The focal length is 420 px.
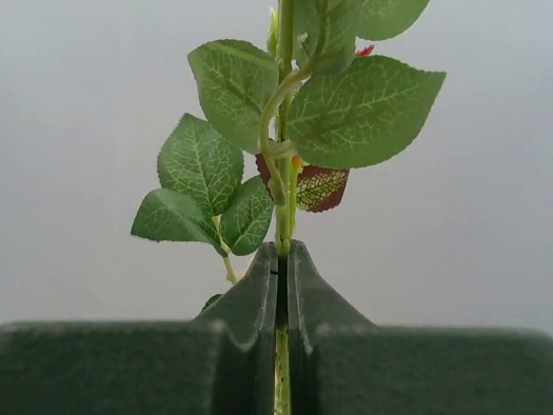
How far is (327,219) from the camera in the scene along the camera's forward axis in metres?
0.651

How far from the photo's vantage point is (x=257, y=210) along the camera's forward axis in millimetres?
152

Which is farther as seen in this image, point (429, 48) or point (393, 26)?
point (429, 48)

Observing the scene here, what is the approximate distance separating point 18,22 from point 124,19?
0.665 ft

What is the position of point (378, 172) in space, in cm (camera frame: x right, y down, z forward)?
(15.7, -5.4, 63.0)

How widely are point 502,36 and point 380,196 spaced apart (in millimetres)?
290

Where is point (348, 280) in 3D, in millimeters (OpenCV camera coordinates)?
(113, 115, 652)

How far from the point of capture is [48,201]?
0.746 metres

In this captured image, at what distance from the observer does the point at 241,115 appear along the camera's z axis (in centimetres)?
11.5

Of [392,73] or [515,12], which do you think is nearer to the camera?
[392,73]

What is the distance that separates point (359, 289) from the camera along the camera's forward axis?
64.9cm

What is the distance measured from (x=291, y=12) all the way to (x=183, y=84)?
24.04 inches

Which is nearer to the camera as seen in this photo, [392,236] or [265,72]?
[265,72]

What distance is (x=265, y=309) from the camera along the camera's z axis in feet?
0.286

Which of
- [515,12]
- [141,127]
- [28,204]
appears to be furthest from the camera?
[28,204]

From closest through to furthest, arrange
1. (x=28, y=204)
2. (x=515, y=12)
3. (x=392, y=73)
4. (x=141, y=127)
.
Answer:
(x=392, y=73) < (x=515, y=12) < (x=141, y=127) < (x=28, y=204)

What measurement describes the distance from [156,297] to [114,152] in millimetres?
259

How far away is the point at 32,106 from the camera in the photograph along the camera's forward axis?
73.4 centimetres

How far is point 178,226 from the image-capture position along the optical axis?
13.8cm

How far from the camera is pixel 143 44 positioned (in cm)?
68.0

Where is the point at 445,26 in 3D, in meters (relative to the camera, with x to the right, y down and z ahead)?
(0.248, -0.266, 0.593)

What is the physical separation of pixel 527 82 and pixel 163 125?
56.1cm

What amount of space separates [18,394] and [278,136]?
0.309ft
